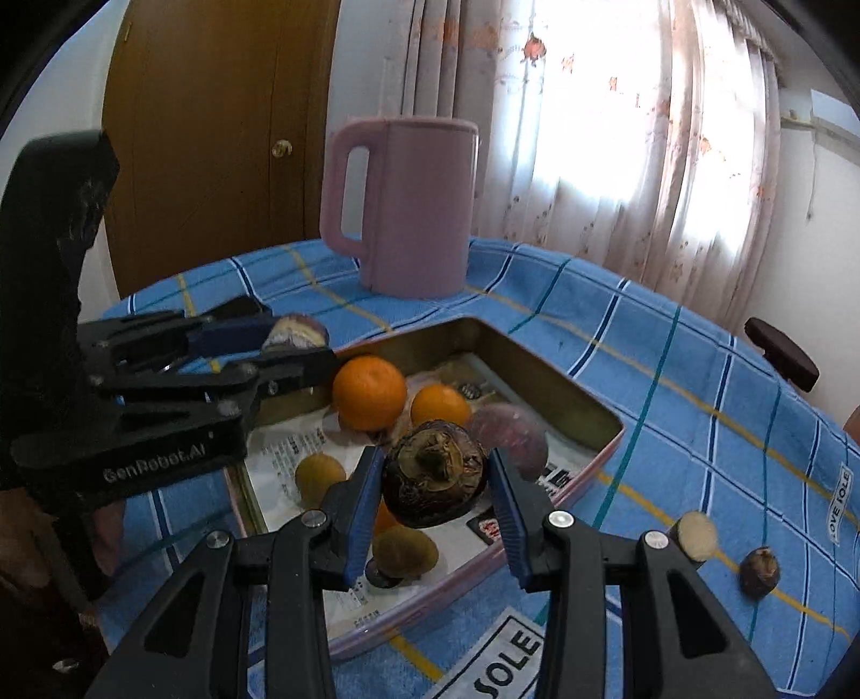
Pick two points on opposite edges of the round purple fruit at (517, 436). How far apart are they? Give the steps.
Real span ≈ 4.5 cm
Edges: (480, 407), (547, 460)
Apparent span = √((547 − 480)² + (460 − 407)²) = 85 px
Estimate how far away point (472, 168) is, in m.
0.323
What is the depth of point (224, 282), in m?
0.339
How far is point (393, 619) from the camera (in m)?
0.084
